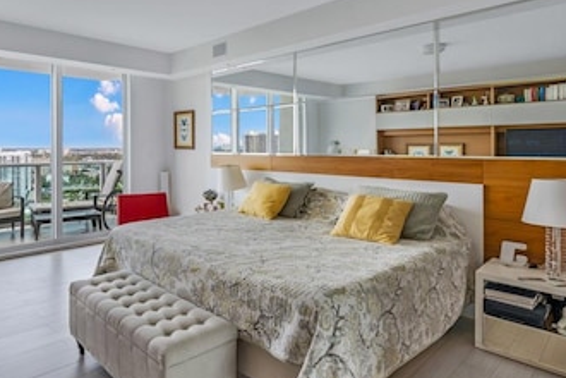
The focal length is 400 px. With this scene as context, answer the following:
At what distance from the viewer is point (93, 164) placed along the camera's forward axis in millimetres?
5315

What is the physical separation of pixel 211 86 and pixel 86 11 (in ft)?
6.83

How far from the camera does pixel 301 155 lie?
4.49 meters

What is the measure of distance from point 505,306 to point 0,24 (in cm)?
497

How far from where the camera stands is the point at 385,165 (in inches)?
155

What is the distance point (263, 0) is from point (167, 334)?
3.01m

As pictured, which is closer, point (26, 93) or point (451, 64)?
point (451, 64)

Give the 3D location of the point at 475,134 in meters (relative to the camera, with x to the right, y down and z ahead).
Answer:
(1.39, -0.46, 3.52)

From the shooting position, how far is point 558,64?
320 cm

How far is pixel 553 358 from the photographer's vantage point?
3002 mm

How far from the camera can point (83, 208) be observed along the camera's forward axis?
5.25m

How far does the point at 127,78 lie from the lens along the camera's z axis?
5429mm

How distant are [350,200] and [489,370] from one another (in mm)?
1333

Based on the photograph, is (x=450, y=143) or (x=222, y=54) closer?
(x=450, y=143)

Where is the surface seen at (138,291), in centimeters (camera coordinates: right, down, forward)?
(-91, 62, 240)

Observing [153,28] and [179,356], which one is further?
[153,28]

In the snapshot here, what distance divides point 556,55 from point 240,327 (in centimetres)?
281

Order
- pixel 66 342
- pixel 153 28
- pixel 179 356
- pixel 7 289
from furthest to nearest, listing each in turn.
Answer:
pixel 153 28, pixel 7 289, pixel 66 342, pixel 179 356

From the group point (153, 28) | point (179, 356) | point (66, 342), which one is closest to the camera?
point (179, 356)

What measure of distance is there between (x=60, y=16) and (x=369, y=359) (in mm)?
3929

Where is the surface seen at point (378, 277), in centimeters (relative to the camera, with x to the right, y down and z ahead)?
(45, 45, 245)

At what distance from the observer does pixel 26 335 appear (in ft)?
8.65

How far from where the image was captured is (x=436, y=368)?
9.49ft
